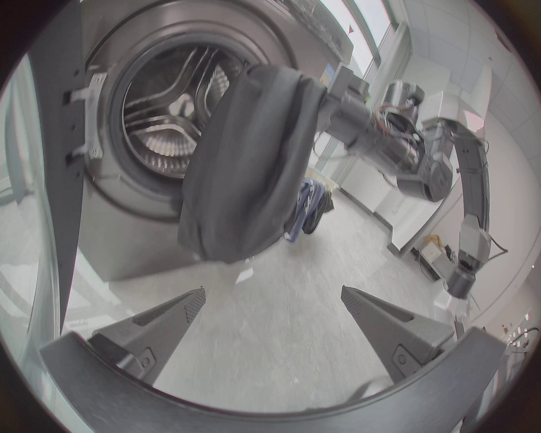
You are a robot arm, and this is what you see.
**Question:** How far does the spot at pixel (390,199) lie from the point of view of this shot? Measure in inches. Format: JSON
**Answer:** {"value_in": 77.1}

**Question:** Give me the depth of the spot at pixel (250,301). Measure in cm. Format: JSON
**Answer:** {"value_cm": 47.7}

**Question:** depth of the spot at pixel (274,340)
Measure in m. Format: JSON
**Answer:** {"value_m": 0.395}

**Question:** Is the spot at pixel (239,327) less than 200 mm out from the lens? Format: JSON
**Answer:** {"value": false}

